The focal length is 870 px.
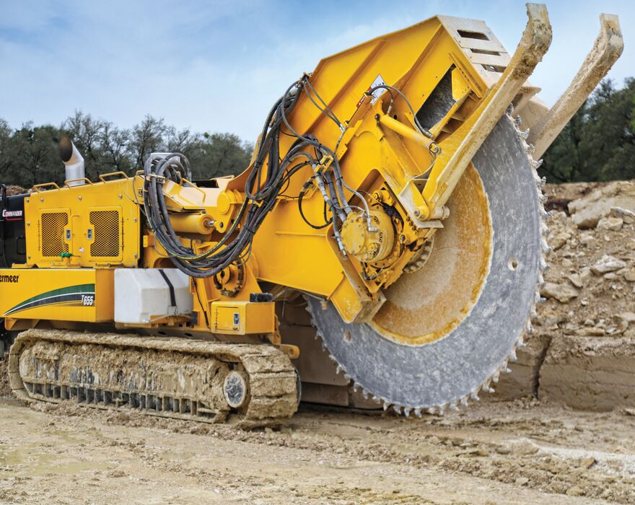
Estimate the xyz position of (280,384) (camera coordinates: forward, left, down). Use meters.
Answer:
(7.38, 0.31, 1.12)

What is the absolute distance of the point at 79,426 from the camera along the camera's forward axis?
7.97 m

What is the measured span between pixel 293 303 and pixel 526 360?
2599mm

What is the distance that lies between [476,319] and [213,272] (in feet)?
8.33

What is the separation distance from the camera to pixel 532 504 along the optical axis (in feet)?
16.9

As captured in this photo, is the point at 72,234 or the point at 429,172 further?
the point at 72,234

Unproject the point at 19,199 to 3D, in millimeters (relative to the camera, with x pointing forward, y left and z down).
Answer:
(10125, 3463, -616)

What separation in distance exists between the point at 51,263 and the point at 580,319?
5.86 m

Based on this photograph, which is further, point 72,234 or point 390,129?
point 72,234

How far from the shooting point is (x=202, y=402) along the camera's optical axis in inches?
307

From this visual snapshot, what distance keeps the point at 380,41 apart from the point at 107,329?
437 centimetres

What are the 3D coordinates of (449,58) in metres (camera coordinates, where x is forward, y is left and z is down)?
(6.53, -0.99, -1.45)

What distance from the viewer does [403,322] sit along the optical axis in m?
7.21

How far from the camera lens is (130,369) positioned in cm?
844

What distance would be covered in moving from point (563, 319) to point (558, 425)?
6.92 ft

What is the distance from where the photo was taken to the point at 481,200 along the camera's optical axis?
6.63 metres

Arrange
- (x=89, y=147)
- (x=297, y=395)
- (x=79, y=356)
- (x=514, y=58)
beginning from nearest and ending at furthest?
(x=514, y=58), (x=297, y=395), (x=79, y=356), (x=89, y=147)

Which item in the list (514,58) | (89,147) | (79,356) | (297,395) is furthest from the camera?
(89,147)

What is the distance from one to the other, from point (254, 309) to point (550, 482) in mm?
3155

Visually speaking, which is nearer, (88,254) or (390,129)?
(390,129)

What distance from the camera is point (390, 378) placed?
24.1 ft

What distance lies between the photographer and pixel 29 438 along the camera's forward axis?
7383 millimetres

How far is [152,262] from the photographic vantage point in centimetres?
874
